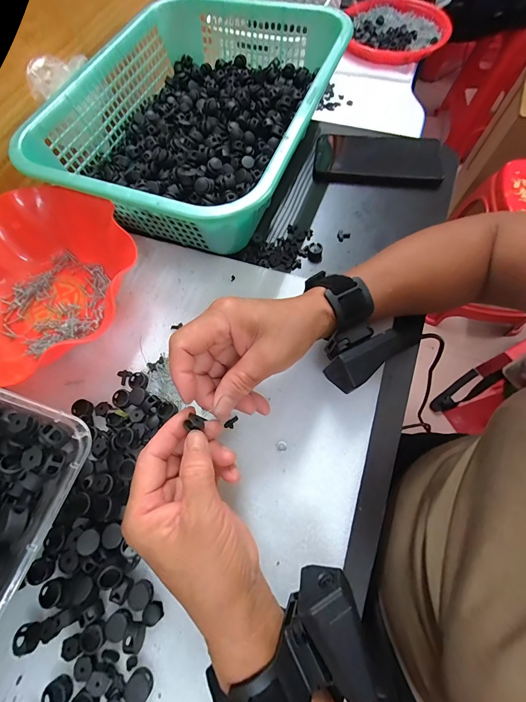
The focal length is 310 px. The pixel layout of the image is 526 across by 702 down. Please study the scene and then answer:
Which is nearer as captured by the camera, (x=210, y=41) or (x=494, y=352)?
(x=210, y=41)

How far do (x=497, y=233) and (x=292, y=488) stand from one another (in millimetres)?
283

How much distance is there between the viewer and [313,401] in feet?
0.982

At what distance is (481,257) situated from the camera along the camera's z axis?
10.95 inches

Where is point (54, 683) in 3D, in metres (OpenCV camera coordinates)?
(-0.146, 0.231, 0.230)

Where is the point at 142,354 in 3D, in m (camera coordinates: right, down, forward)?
(-0.124, 0.003, 0.319)

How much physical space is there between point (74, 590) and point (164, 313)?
0.241 meters

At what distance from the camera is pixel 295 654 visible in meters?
0.199

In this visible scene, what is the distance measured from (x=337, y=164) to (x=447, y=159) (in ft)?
0.454

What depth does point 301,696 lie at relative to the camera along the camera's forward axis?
0.630 feet

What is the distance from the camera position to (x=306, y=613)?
0.641 feet

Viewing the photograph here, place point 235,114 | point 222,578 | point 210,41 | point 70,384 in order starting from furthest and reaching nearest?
point 210,41
point 235,114
point 70,384
point 222,578

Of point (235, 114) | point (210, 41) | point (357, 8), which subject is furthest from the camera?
point (357, 8)

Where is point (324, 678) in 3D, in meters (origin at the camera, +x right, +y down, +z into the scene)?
(0.035, 0.189, 0.197)

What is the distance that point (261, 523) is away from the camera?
265 mm

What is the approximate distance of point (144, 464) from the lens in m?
0.210

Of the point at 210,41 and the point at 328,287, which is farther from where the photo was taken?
the point at 210,41

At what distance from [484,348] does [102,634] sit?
1.238 m

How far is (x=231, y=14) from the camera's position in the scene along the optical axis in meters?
0.410

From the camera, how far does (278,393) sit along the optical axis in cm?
30.1

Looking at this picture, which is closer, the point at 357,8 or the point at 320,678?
the point at 320,678

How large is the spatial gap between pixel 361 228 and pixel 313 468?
0.281 meters

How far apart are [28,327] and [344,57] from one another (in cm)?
79.5
